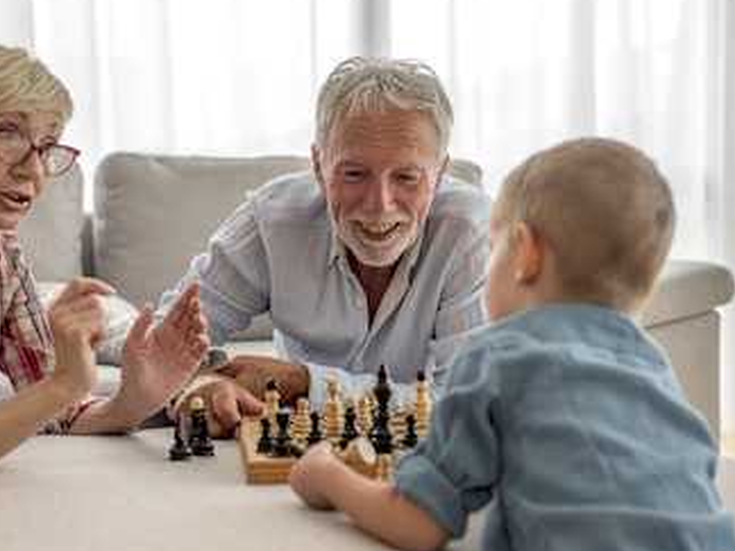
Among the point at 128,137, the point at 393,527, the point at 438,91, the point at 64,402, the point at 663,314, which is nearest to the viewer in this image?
the point at 393,527

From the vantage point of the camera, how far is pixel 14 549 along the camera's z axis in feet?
4.63

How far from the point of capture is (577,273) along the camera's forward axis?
4.66 feet

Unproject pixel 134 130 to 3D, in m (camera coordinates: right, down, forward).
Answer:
(-0.71, -0.44, 4.28)

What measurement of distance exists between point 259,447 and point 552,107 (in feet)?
10.5

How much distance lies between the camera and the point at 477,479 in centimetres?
136

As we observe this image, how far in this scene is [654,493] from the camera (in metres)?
1.30

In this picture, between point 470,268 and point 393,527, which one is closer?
point 393,527

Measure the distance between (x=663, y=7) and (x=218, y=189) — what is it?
6.55 feet

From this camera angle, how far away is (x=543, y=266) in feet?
4.71

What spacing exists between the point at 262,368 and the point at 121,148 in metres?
2.11

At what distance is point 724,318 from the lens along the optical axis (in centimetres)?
498

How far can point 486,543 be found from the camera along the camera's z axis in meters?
1.38

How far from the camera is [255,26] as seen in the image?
442cm

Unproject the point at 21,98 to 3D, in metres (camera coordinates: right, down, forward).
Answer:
(-0.45, -0.23, 1.83)

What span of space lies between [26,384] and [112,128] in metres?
2.23

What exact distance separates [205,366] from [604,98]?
2.92 metres

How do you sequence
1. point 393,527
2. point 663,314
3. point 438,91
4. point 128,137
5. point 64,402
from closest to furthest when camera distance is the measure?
point 393,527
point 64,402
point 438,91
point 663,314
point 128,137

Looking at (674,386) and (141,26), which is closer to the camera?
(674,386)

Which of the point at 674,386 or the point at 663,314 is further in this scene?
the point at 663,314

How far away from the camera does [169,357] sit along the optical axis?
2.07 m

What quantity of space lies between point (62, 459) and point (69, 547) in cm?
52

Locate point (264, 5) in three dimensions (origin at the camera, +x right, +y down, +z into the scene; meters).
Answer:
(-0.32, -0.84, 4.43)
